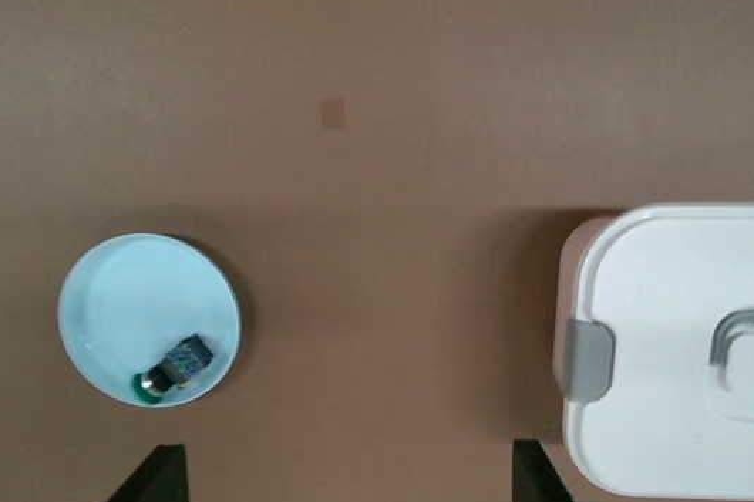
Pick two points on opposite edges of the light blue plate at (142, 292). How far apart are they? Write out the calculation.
Real size ~ 18.5 cm
Edge pixels: (59, 320), (239, 320)
Size in pixels = 239 - 59 = 180 px
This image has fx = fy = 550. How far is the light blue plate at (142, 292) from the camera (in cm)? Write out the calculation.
Depth = focal length * real size / size in pixels = 550 * 18.5 / 180 = 56.5 cm
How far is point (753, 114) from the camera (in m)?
0.536
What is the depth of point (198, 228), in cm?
56.3
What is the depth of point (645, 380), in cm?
42.4
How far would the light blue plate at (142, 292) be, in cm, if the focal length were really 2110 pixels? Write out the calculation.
Depth = focal length * real size / size in pixels = 2110 * 18.5 / 180 = 216.9 cm
